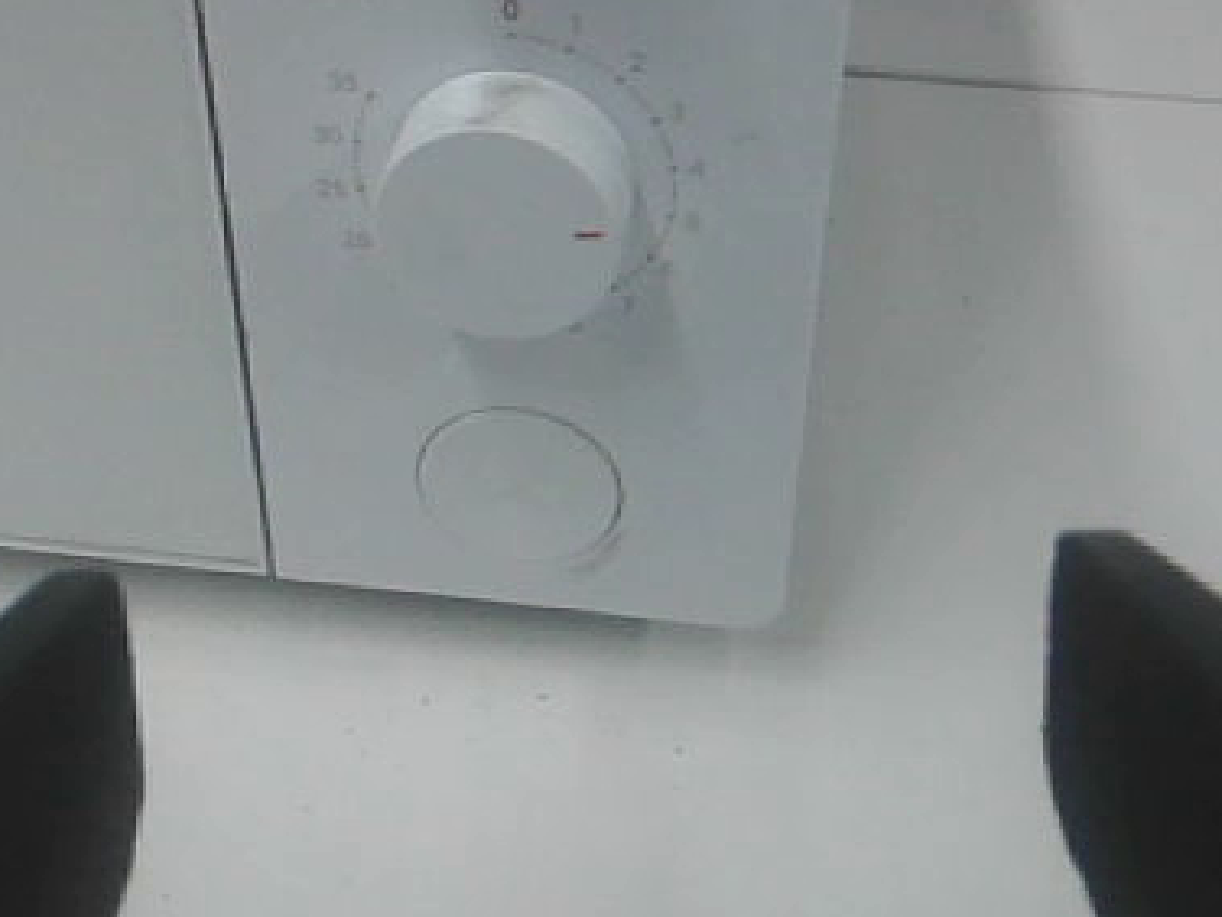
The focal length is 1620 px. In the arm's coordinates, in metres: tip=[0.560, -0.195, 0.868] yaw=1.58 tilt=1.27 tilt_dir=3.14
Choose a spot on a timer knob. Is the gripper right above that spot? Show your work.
Timer knob: at (492, 199)
Where the gripper would land: below the picture
Error right in the picture ≈ -0.008 m
Error up in the picture ≈ 0.104 m
Picture right, in the arm's axes = (cos(yaw), sin(yaw)) = (cos(1.58), sin(1.58)) = (-0.009, 1.000)
Picture up, in the arm's axes = (-sin(yaw), cos(yaw)) = (-1.000, -0.009)
Move = error right × picture right + error up × picture up = -0.008 × (-0.009, 1.000) + 0.104 × (-1.000, -0.009) = (-0.104, -0.009) m
New position = tip + move = (0.560, -0.195) + (-0.104, -0.009) = (0.456, -0.204) m
Length of the move = √((-0.104)² + (-0.009)²) = 0.104 m
Lined up (within 0.02 m)? 0.104 ≥ 0.02, so no
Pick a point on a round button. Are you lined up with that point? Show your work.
Round button: at (521, 479)
Where the gripper would land: below the picture
Error right in the picture ≈ -0.002 m
Error up in the picture ≈ 0.114 m
Picture right, in the arm's axes = (cos(yaw), sin(yaw)) = (cos(1.58), sin(1.58)) = (-0.009, 1.000)
Picture up, in the arm's axes = (-sin(yaw), cos(yaw)) = (-1.000, -0.009)
Move = error right × picture right + error up × picture up = -0.002 × (-0.009, 1.000) + 0.114 × (-1.000, -0.009) = (-0.114, -0.003) m
New position = tip + move = (0.560, -0.195) + (-0.114, -0.003) = (0.446, -0.198) m
Length of the move = √((-0.114)² + (-0.003)²) = 0.114 m
Lined up (within 0.02 m)? 0.114 ≥ 0.02, so no
